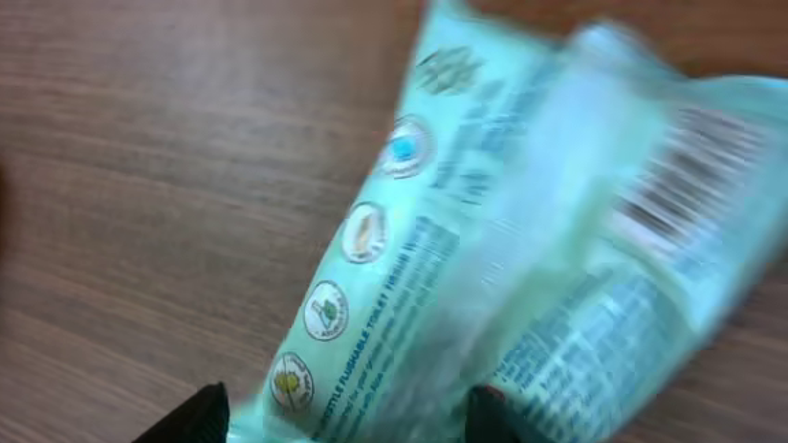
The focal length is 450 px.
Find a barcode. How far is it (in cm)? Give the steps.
Position in the image: (680, 198)
Opposite edges: (649, 247), (730, 117)
Size in pixels = √((730 - 649)² + (247 - 117)²) = 153 px
Actual size ≈ 2.7 cm
Distance = focal length × actual size / size in pixels = 450 × 2.7 / 153 = 7.9 cm
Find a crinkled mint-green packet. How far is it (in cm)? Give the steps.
Position in the image: (561, 234)
Opposite edges: (358, 198), (687, 356)
Size in pixels = √((687 - 358)² + (356 - 198)²) = 365 px
Actual size ≈ 7.4 cm
Distance = focal length × actual size / size in pixels = 450 × 7.4 / 365 = 9.1 cm
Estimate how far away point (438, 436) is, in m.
0.098
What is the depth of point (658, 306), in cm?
8.5
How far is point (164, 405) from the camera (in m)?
0.154
